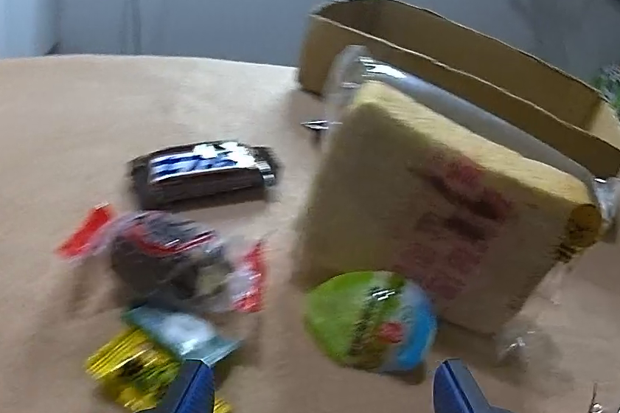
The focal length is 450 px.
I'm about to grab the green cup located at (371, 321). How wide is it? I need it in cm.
About 5.3 cm, judging by the image.
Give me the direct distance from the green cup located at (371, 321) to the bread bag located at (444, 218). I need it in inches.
approx 1.9 in
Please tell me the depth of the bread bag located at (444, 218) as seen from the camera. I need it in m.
The depth is 0.164 m.
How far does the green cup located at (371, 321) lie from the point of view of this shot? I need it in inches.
About 6.7 in.
